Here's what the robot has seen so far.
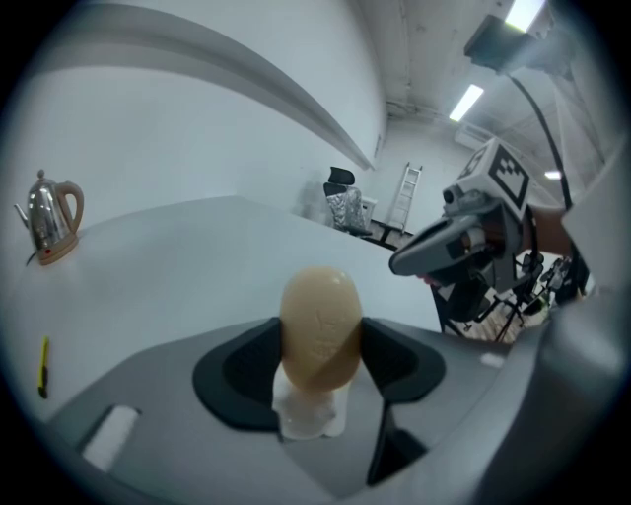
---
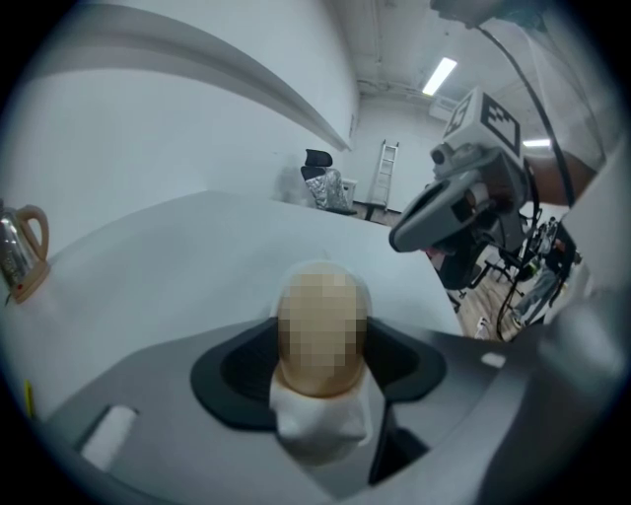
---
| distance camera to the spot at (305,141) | 141 centimeters. |
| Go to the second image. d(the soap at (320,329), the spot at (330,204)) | 127 centimeters. |
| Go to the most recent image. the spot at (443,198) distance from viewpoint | 10 centimeters. |
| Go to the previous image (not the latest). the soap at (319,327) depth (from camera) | 8 centimeters. |
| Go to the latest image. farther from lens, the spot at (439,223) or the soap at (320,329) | The spot at (439,223). |
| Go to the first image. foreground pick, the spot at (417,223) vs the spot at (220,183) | The spot at (220,183). |
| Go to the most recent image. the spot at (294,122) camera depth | 111 centimeters. |
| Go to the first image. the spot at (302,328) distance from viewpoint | 8 centimeters. |
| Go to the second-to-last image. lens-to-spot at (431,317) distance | 23 centimeters. |
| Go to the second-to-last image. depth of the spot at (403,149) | 295 centimeters. |
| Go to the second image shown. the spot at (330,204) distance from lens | 127 centimeters. |
